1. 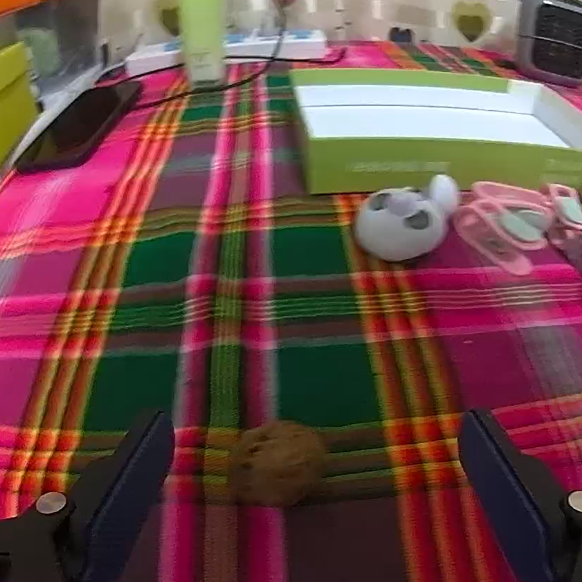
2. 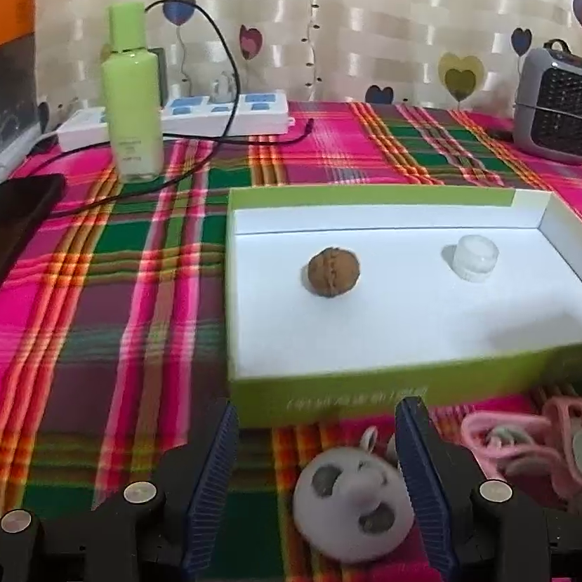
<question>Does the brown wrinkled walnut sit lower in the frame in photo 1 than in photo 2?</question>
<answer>yes</answer>
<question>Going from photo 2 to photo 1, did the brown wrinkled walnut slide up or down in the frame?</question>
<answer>down</answer>
